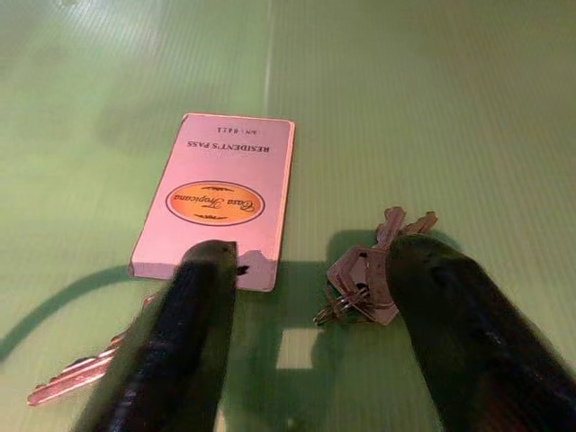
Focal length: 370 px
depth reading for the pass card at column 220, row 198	0.15 metres
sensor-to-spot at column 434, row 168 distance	0.16 metres
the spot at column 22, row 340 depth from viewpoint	0.13 metres
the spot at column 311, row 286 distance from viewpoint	0.14 metres
